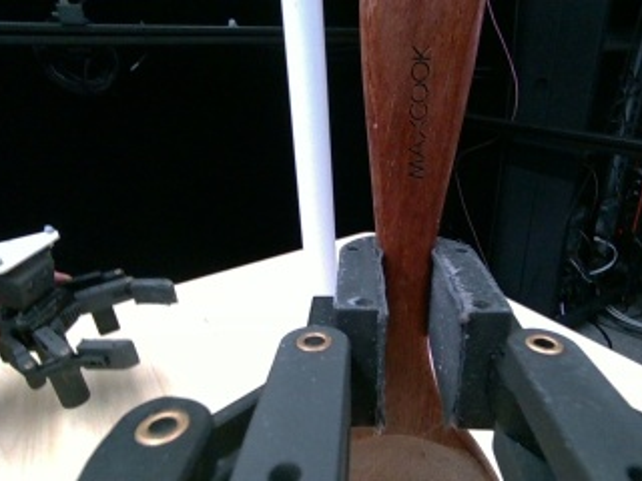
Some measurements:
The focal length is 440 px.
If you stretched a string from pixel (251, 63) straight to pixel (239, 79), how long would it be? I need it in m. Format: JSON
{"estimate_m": 0.051}
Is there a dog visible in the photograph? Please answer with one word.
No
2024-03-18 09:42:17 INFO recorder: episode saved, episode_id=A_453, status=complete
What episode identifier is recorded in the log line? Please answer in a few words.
A_453
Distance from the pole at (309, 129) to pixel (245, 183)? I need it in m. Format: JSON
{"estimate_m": 1.002}
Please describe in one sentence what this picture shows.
A dark gripper holds a reddish-brown wooden utensil upright near a white pole and a light-coloured table, with another dark gripper visible on the left against a dark background.
